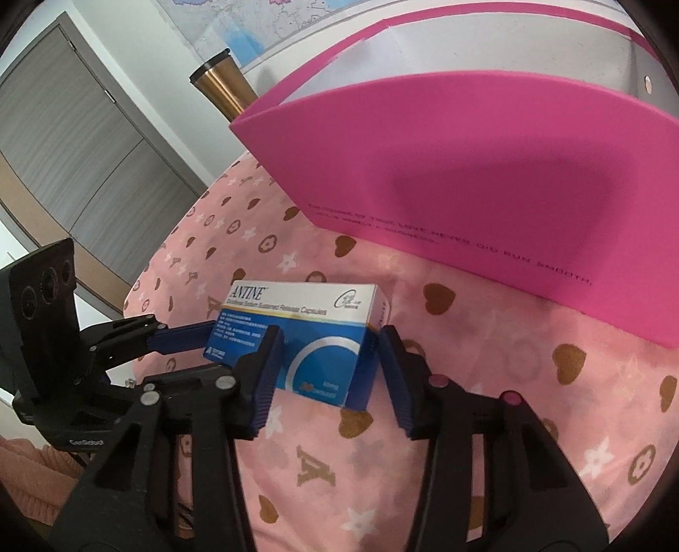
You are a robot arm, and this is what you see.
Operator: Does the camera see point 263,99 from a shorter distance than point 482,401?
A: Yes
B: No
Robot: B: No
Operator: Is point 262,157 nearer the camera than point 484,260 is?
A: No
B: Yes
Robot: A: No
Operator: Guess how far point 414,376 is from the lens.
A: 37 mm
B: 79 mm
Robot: B: 79 mm
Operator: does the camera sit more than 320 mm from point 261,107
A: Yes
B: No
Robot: B: No
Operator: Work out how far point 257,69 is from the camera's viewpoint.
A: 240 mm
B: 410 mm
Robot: B: 410 mm
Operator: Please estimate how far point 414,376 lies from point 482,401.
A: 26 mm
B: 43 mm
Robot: A: 26 mm
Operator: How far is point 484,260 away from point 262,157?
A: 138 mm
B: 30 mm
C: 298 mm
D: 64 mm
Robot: A: 138 mm
